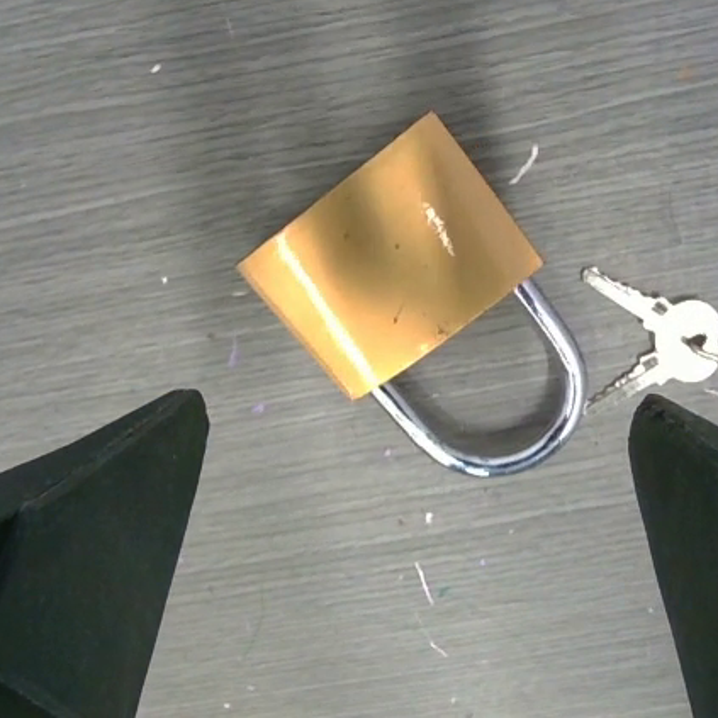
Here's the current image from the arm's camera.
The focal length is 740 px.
From the image, the width of the brass padlock is estimated at 0.06 metres.
